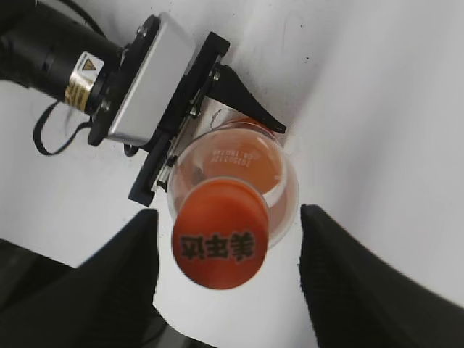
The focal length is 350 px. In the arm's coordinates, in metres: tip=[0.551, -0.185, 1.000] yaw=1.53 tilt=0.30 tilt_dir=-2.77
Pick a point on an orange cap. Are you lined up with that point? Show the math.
Orange cap: at (219, 242)
Where the gripper would land: (230, 235)
Gap right in the image ≈ -0.001 m
Gap up in the image ≈ 0.005 m
Image right, in the arm's axes = (cos(yaw), sin(yaw)) = (cos(1.53), sin(1.53)) = (0.041, 0.999)
Image up, in the arm's axes = (-sin(yaw), cos(yaw)) = (-0.999, 0.041)
Move = gap right × image right + gap up × image up = -0.001 × (0.041, 0.999) + 0.005 × (-0.999, 0.041) = (-0.005, -0.001) m
Goal = tip + move = (0.551, -0.185) + (-0.005, -0.001) = (0.546, -0.186) m
Distance to move = √((-0.005)² + (-0.001)²) = 0.005 m
Lined up (within 0.02 m)? 0.005 < 0.02, so yes
